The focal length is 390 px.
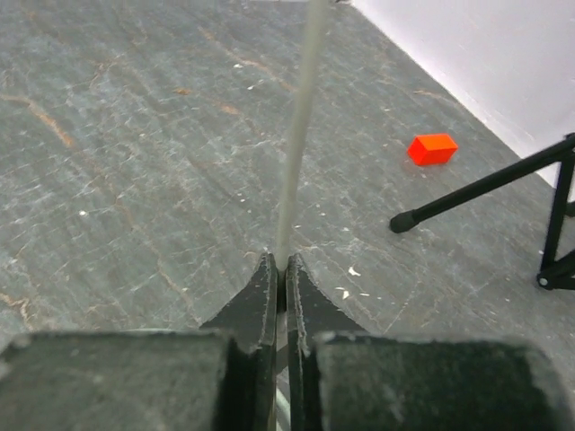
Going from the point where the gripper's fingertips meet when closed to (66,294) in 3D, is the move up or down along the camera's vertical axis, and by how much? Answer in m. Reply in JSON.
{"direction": "down", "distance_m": 0.037}

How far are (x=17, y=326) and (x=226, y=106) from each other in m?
0.295

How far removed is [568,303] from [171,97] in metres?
0.463

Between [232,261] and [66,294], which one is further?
[232,261]

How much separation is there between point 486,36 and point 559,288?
39.5 centimetres

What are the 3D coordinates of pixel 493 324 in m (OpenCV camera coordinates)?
(0.183, 0.097, 0.341)

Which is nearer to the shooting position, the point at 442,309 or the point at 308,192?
the point at 442,309

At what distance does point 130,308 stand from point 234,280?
77 mm

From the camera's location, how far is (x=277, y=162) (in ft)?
1.323

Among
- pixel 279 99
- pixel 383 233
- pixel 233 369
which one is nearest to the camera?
pixel 233 369

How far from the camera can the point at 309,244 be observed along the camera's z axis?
346mm

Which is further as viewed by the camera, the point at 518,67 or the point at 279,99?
the point at 518,67

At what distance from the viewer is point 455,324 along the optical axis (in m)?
0.331

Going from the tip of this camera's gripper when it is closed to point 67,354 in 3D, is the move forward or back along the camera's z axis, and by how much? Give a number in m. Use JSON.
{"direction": "back", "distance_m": 0.117}

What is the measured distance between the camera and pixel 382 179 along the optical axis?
429 millimetres

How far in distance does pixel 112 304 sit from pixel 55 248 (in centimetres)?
6.4

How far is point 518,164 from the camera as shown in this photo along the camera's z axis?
299mm

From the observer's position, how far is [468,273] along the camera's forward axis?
1.221 feet

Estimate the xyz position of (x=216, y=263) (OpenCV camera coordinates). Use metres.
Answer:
(-0.057, 0.038, 0.310)

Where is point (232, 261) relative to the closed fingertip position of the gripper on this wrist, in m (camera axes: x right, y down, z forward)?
(-0.043, 0.020, 0.165)

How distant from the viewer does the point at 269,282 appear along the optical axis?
0.110 m

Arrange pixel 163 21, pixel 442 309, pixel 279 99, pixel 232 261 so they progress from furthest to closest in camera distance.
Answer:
pixel 163 21, pixel 279 99, pixel 442 309, pixel 232 261

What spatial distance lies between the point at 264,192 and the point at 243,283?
0.332ft

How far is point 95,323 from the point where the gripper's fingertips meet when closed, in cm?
17.5

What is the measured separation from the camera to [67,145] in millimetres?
348

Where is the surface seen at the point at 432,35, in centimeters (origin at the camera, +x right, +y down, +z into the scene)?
(24.1, -29.9, 64.1)

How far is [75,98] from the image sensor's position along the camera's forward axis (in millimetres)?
388
